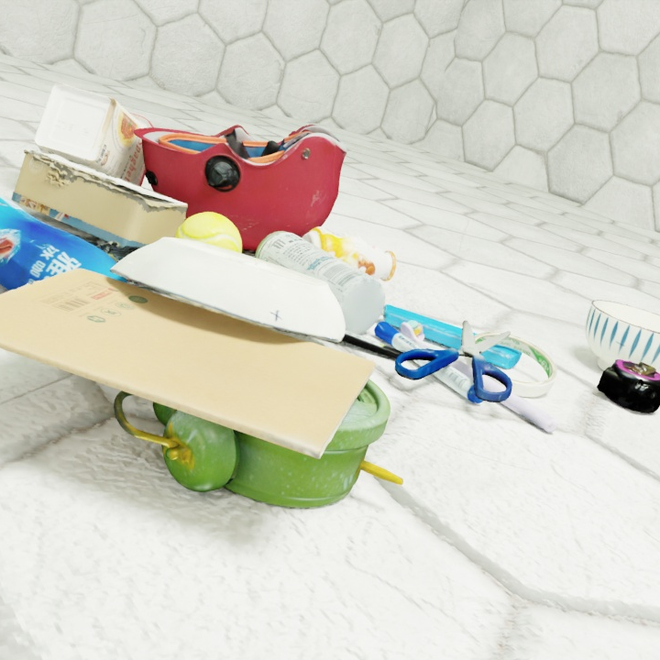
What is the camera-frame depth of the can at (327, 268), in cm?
82.2
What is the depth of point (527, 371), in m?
0.77
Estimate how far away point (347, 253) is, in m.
0.90
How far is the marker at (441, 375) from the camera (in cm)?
74.5
